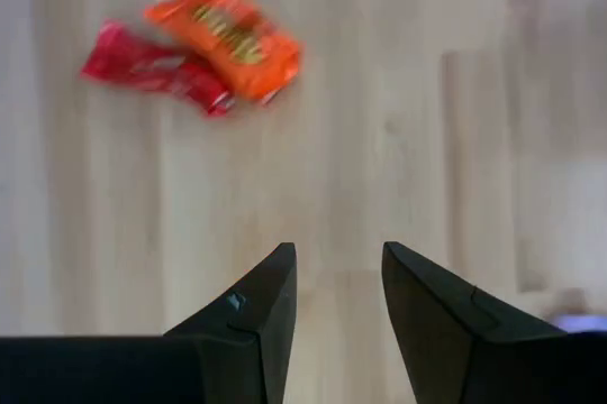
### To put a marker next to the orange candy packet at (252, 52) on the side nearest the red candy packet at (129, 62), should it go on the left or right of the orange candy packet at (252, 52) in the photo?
left

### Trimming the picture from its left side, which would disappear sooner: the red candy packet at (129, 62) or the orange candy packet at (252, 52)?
the red candy packet

